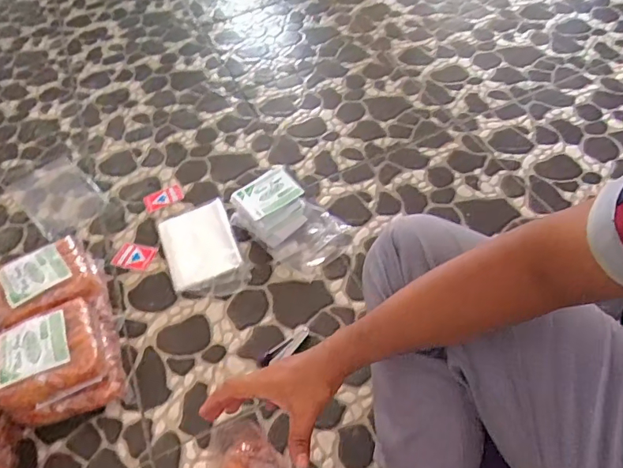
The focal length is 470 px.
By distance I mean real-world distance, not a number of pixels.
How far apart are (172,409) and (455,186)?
2.166 feet

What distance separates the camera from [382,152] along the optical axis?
1046mm

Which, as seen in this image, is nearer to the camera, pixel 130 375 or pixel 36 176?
pixel 130 375

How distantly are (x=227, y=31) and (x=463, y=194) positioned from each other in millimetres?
954

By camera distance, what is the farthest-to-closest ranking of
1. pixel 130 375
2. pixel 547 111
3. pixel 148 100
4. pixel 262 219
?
pixel 148 100
pixel 547 111
pixel 262 219
pixel 130 375

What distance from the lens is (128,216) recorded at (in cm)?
104.4

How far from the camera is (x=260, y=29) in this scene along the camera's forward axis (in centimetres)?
144.3

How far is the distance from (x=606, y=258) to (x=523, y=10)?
45.54 inches

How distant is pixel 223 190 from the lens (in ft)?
3.461

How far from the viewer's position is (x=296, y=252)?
0.900 meters

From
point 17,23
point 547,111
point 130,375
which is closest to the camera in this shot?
point 130,375

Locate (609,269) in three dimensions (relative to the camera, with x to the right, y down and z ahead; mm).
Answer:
(238, 29, 356)

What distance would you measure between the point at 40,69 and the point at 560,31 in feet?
4.823

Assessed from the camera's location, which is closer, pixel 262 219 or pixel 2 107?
pixel 262 219

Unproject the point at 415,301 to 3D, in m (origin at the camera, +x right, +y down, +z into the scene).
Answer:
(0.112, 0.072, 0.495)

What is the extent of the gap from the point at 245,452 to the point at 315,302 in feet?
1.087

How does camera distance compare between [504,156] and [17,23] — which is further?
[17,23]

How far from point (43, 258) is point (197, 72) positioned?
72.3 cm

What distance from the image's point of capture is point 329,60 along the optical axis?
1291mm

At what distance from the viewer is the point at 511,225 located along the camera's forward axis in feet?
2.839

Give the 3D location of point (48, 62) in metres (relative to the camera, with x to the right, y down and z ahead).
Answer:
(-0.774, -0.509, 1.470)

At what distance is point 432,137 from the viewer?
1.052 metres

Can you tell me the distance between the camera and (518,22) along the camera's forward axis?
1.235 meters
